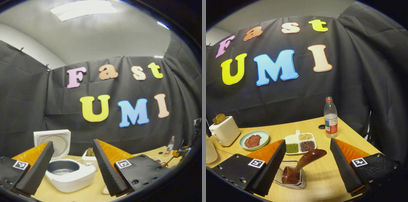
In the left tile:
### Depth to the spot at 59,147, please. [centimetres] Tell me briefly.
The depth of the spot at 59,147 is 48.3 centimetres.

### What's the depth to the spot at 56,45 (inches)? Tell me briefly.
The spot at 56,45 sits 78.8 inches from the camera.

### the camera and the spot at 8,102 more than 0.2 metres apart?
yes

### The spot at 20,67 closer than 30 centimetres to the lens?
no

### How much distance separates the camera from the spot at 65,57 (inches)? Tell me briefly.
In camera coordinates, the spot at 65,57 has a depth of 105.0 inches.

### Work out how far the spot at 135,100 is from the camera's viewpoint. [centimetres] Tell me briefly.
In this image, the depth of the spot at 135,100 is roughly 95.4 centimetres.

